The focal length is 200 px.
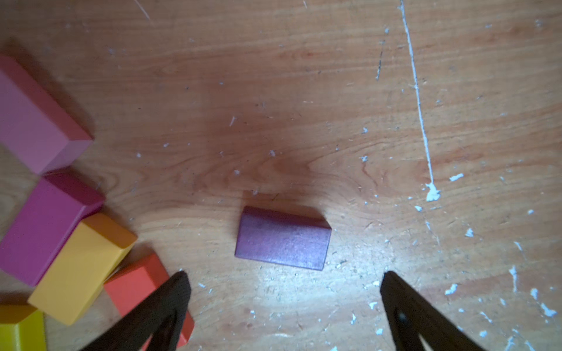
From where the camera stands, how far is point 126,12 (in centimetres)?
11.7

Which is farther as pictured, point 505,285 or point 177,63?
point 505,285

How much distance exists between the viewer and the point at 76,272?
119 mm

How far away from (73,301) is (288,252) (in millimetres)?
135

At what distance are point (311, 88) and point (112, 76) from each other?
0.406 ft

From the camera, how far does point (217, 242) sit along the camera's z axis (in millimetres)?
138

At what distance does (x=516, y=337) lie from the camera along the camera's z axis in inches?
6.36

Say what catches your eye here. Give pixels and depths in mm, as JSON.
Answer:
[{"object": "small purple block", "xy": [282, 238], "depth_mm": 126}]

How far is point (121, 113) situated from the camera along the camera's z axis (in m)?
0.12

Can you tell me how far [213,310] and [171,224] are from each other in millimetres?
67

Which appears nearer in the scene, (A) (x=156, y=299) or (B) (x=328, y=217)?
(A) (x=156, y=299)

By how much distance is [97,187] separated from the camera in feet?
0.42

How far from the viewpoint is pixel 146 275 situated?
0.404ft

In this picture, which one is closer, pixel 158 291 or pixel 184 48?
pixel 158 291

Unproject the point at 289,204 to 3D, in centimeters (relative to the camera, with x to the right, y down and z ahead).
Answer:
(0.4, 2.2, 13.8)

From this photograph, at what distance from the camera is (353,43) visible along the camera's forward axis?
5.03 inches

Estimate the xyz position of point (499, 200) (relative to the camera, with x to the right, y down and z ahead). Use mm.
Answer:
(161, 21, 147)
